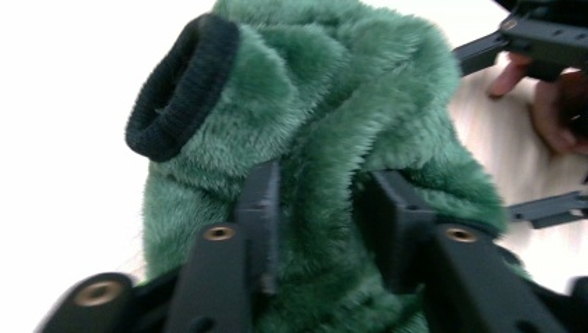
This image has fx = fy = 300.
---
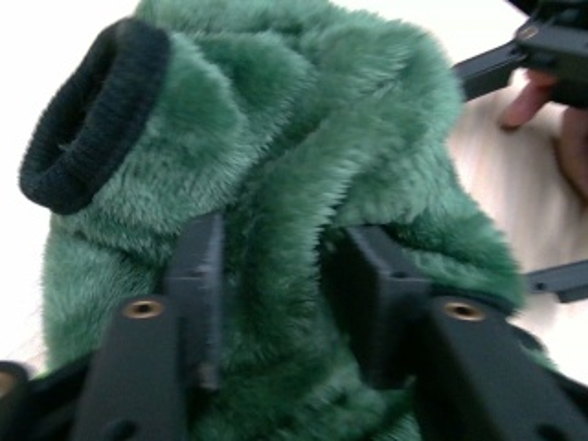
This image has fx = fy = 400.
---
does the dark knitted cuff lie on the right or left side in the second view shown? left
